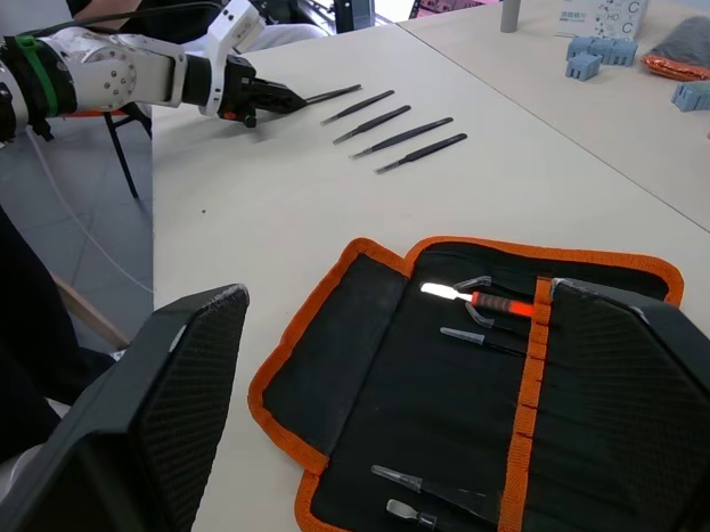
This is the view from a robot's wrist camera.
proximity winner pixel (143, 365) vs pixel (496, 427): pixel (143, 365)
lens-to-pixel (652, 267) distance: 249 mm
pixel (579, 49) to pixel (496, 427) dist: 492 mm
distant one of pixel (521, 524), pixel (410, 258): pixel (410, 258)
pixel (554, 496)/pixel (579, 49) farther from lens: pixel (579, 49)
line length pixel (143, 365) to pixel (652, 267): 272 mm
